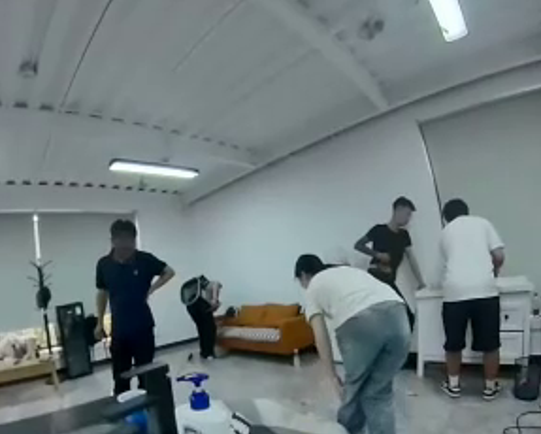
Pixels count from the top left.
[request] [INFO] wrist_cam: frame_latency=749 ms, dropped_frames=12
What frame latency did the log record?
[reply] 749 ms
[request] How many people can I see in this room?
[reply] Five people.
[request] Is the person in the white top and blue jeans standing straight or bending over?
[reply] That person is bending over.
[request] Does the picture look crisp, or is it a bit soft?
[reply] The picture is rather soft and blurry, with little fine detail.
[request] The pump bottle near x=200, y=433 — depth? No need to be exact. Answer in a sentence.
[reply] From the lens, the pump bottle near x=200, y=433 is about 1 foot away.
